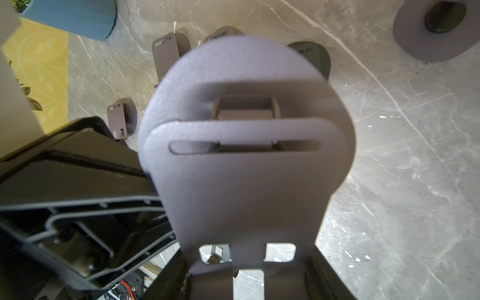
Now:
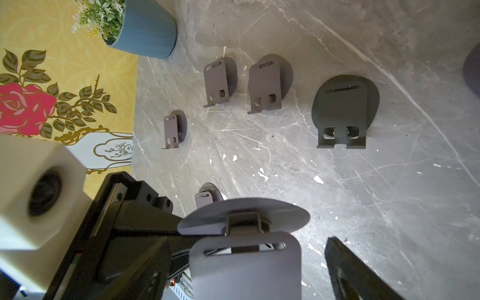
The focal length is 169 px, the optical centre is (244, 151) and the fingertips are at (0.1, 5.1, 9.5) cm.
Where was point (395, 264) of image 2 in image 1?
[359, 216]
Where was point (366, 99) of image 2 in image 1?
[320, 59]
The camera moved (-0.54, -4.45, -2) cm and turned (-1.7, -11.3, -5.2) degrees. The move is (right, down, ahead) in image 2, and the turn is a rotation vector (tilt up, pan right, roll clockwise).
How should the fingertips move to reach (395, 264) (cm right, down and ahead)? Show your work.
Same point in image 1: (359, 216)
Lens distortion: small, but non-square pixels can throw off triangulation
Depth by eye ≈ 22.2 cm
Right of the camera ≈ 19.8 cm
Down from the camera ≈ 13.9 cm
From the fingertips = (right, down, depth) − fingertips = (19.8, 13.9, 22.2) − (0.1, 5.1, 9.5) = (19.7, 8.8, 12.7) cm
If I closed now, would that point be between the fingertips? no
